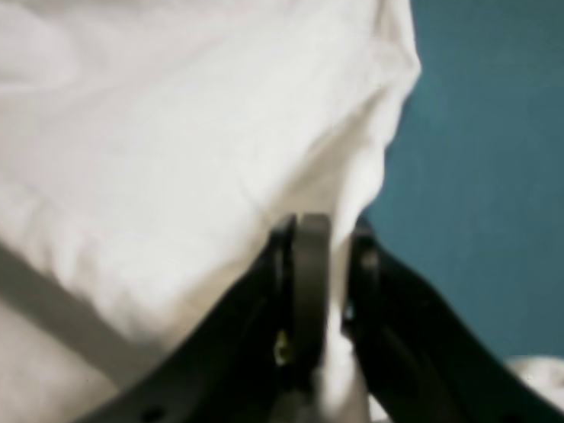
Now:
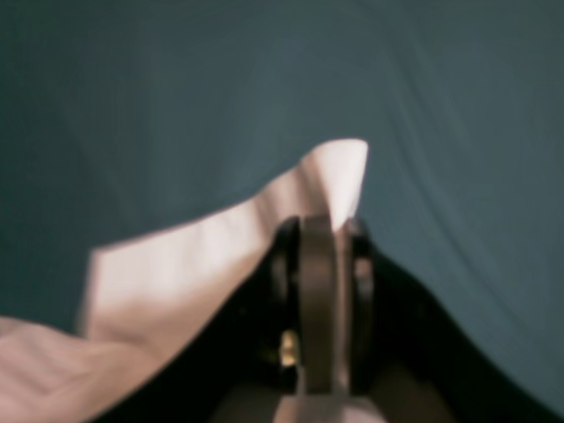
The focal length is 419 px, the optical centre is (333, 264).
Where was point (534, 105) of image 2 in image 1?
[416, 36]
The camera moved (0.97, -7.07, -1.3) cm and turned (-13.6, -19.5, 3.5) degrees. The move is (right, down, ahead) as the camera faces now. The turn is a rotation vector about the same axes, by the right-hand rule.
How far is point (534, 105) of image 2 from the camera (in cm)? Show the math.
Match in image 1: (416, 36)
Lens distortion: small
Without the rotation = (416, 36) rotated by (13.6, 19.5, -3.5) degrees = (595, -180)
Disparity in y = -180 - 105 = -285 px
Pixels from centre = -180 - 264 = -444 px
Depth = (focal length * move down - pixels from centre * move ahead) / disparity = (419 * (-7.07) - (-444) * (-1.3)) / (-285) = (-2962.33 - 577.2) / (-285) = -3539.53 / (-285) = 12.4 cm
